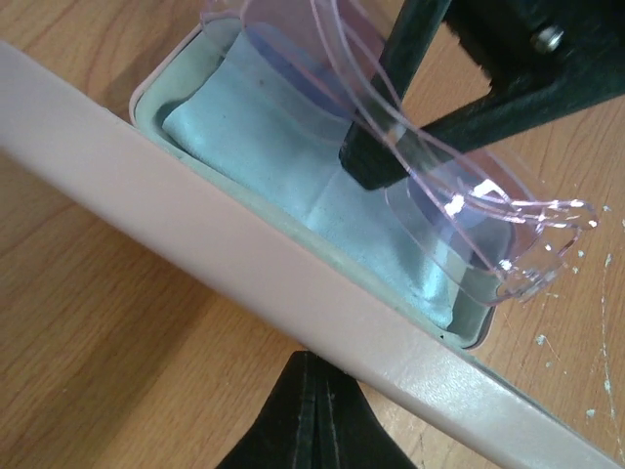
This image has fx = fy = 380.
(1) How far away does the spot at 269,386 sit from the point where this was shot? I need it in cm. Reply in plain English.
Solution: It's roughly 13.5 cm from the lens.
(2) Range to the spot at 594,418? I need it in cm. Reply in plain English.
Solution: Somewhere near 19.3 cm.
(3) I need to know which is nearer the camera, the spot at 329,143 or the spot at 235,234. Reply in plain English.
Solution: The spot at 235,234, I think.
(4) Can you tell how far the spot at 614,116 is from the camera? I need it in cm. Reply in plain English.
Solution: It's 26.7 cm away.
